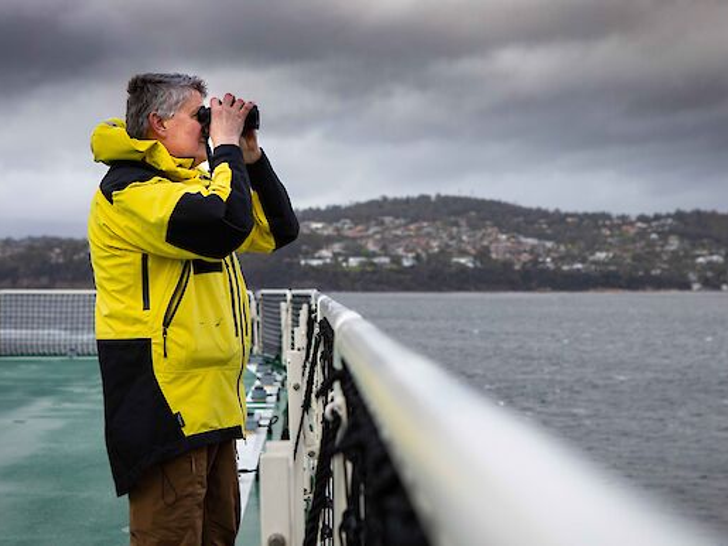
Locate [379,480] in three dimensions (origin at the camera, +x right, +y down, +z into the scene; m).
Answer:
(0.01, 0.18, 0.85)

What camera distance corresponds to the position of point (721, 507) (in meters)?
19.9

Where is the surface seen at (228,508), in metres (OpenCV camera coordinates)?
(-0.37, 0.63, 2.65)

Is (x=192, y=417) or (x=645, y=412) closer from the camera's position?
(x=192, y=417)

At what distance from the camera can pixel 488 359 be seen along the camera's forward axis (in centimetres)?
5120

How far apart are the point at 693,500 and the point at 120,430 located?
66.4ft

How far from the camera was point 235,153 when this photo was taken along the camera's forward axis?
253 cm

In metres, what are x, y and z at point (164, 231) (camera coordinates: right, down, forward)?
(-0.46, -0.10, 2.27)

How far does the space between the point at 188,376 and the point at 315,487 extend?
724mm

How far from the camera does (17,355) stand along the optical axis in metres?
14.3

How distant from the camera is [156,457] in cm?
232

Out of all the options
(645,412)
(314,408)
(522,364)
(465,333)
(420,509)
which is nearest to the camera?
(420,509)

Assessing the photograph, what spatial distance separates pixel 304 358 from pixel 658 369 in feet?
157

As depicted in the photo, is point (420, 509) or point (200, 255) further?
point (200, 255)

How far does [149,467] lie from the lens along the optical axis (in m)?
2.33

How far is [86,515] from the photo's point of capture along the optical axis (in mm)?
5031

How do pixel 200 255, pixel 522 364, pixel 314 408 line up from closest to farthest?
pixel 200 255 < pixel 314 408 < pixel 522 364

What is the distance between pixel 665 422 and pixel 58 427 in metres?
27.4

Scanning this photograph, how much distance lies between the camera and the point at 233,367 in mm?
2497

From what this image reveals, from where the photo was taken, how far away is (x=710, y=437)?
95.2 feet

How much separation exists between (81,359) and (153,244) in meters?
12.2

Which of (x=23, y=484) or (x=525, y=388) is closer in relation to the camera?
(x=23, y=484)

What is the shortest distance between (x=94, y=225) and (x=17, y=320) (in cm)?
1334
